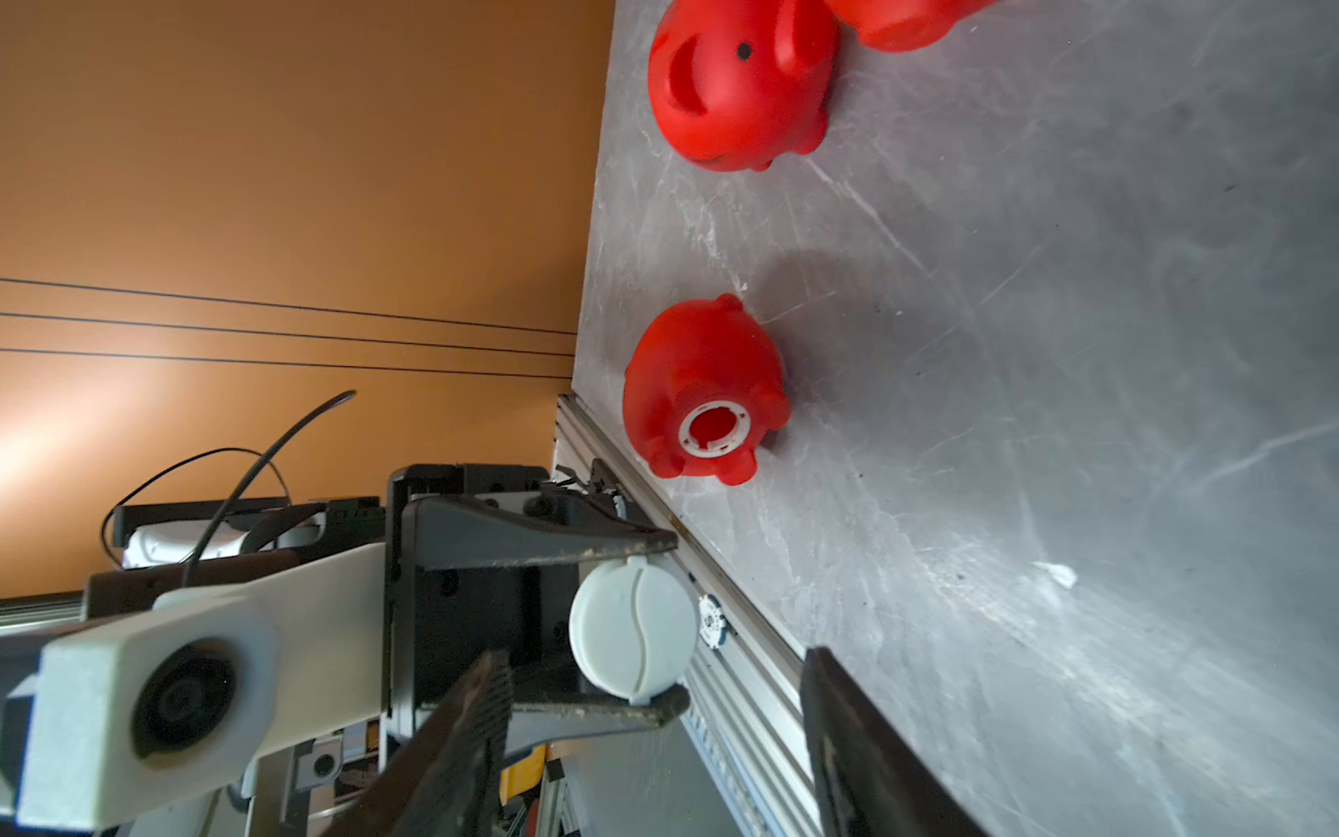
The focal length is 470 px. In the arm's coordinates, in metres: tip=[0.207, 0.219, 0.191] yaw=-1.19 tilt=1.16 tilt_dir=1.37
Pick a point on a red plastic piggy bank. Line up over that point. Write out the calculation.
Red plastic piggy bank: at (704, 396)
Where the gripper would land: (1084, 572)
Offset right in the picture ≈ -0.138 m
Offset up in the picture ≈ 0.069 m
Picture right, in the arm's axes = (cos(yaw), sin(yaw)) = (cos(-1.19), sin(-1.19)) = (0.372, -0.928)
Picture up, in the arm's axes = (-sin(yaw), cos(yaw)) = (0.928, 0.372)
Move = offset right × picture right + offset up × picture up = -0.138 × (0.372, -0.928) + 0.069 × (0.928, 0.372) = (0.013, 0.154) m
Target = tip + move = (0.207, 0.219) + (0.013, 0.154) = (0.220, 0.373) m
Distance to move = √(0.013² + 0.154²) = 0.155 m
Lined up before moving (within 0.02 m)? 0.155 ≥ 0.02, so no
